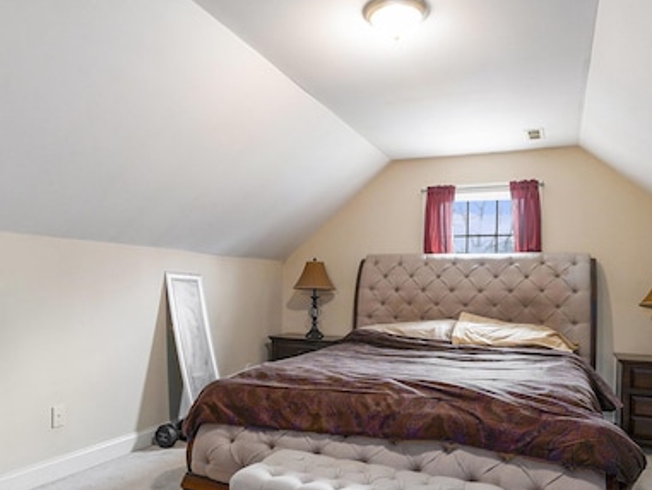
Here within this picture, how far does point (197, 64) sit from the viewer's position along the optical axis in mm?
2691

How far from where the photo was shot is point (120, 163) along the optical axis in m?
2.93

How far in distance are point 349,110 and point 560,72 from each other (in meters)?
1.37

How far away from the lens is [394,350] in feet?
12.9

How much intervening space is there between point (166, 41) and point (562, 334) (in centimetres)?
356

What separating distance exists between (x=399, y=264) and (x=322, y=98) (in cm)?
191

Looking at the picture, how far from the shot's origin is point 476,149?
4.72 meters

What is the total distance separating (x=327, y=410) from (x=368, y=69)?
6.22ft

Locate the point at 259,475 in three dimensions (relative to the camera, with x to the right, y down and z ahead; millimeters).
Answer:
(-264, 913, 2016)

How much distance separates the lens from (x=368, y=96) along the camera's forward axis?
348cm

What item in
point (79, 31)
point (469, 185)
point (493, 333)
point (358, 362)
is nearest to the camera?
point (79, 31)

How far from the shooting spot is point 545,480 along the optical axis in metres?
1.96

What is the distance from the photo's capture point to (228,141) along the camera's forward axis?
3355 mm

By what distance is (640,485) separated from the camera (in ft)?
9.74

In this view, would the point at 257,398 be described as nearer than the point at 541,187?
Yes

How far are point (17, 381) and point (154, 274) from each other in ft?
4.03

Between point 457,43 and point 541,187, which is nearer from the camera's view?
point 457,43

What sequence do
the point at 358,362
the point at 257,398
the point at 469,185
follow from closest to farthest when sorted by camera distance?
the point at 257,398 < the point at 358,362 < the point at 469,185

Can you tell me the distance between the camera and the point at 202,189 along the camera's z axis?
3601mm

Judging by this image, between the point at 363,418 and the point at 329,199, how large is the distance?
114 inches

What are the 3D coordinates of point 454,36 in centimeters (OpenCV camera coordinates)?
(63, -102, 265)

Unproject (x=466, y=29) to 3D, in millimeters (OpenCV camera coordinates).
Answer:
(675, -1025, 2583)

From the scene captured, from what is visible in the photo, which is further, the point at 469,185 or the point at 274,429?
the point at 469,185
